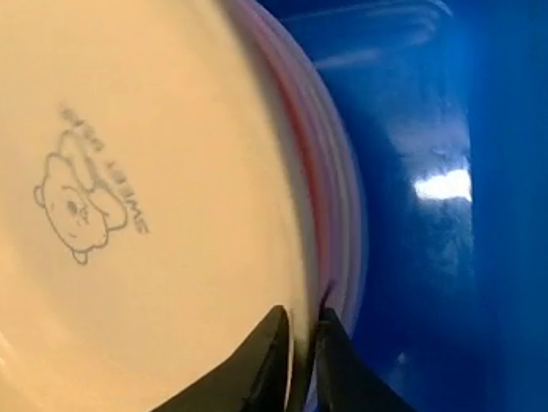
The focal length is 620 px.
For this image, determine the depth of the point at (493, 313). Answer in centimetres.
21.9

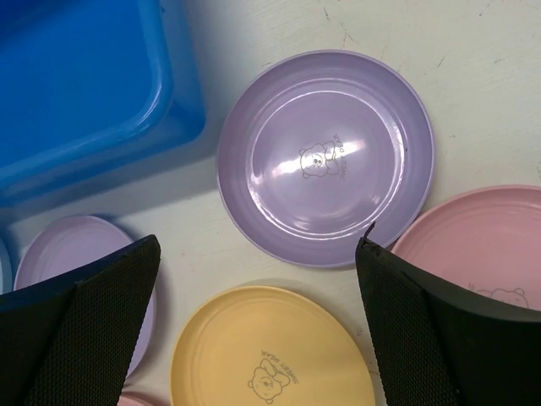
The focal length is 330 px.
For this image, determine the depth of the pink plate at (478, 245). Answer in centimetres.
28.1

